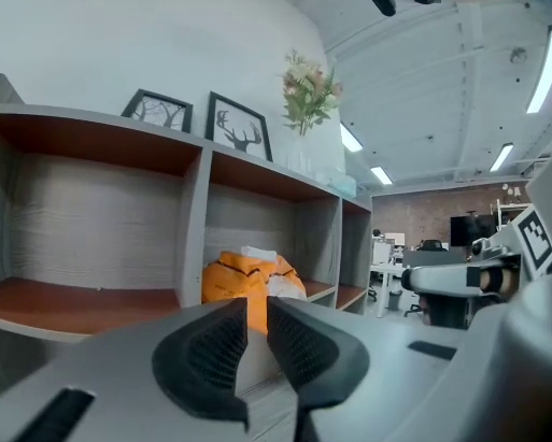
### what's the real distance pixel (155,110) to the orange bag at (245,281)
Report lengths in centimeters.
Roughly 31.5 centimeters.

### If I'm looking through this camera, how far away is the orange bag at (245,281) in centimeters?
Roughly 20.4 centimeters.

### what is distance of pixel (155,110) to the camera
Report lengths in centimeters.
Roughly 19.8 centimeters.

### Work out how far pixel (355,107) is from the camera's viewpoint. Report lengths in centimeters.
Roughly 199.8 centimeters.

### Estimate the true distance between pixel (355,107) and pixel (225,150). Report lengths in centimeters.
Roughly 272.7 centimeters.

